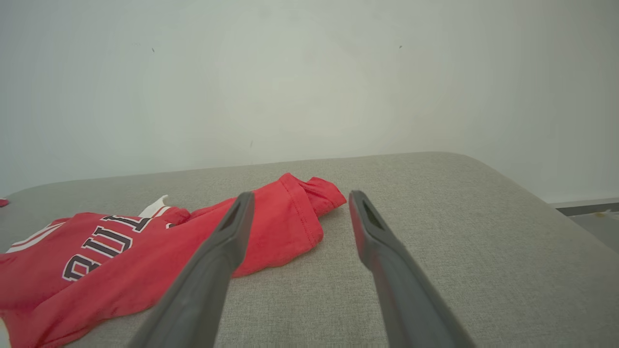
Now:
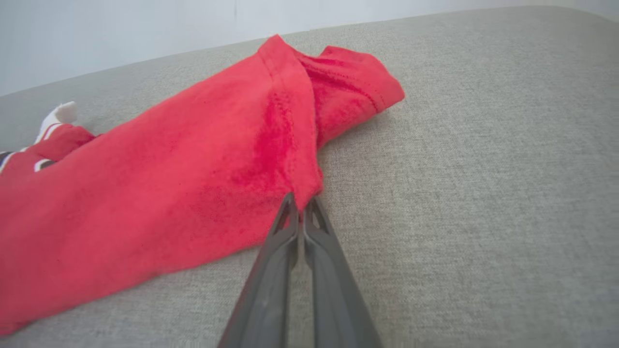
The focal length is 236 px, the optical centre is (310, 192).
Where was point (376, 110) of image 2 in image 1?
[334, 207]
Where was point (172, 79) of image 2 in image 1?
[220, 186]
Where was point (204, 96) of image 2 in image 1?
[256, 198]
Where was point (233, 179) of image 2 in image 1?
[271, 234]
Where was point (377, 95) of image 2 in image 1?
[334, 200]
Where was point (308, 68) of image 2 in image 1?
[304, 188]
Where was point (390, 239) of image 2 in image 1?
[340, 263]
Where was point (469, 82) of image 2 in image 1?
[384, 196]
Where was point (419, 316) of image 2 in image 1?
[351, 291]
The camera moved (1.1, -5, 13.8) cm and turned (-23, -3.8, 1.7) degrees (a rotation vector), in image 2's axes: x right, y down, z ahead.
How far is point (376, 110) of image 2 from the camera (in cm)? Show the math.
Match in image 1: (334, 207)
Lens distortion: small
With the camera's turn undone = (334, 207) rotated by (23, 3.8, -1.7) degrees = (351, 108)
Parallax in x = 351 - 376 = -25 px
Pixels from centre = 351 - 310 = 41 px
Depth = (focal length * move right - pixels from centre * move ahead) / parallax = (236 * 1.1 - 41 * 13.8) / (-25) = (259.6 - 565.8) / (-25) = -306.2 / (-25) = 12.2 cm
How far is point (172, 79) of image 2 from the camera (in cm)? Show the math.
Match in image 1: (220, 186)
Lens distortion: small
With the camera's turn undone = (220, 186) rotated by (23, 3.8, -1.7) degrees = (229, 89)
Parallax in x = 229 - 172 = 57 px
Pixels from centre = 229 - 310 = -81 px
Depth = (focal length * move right - pixels from centre * move ahead) / parallax = (236 * 1.1 - (-81) * 13.8) / 57 = (259.6 - (-1117.8)) / 57 = 1377.4 / 57 = 24.2 cm
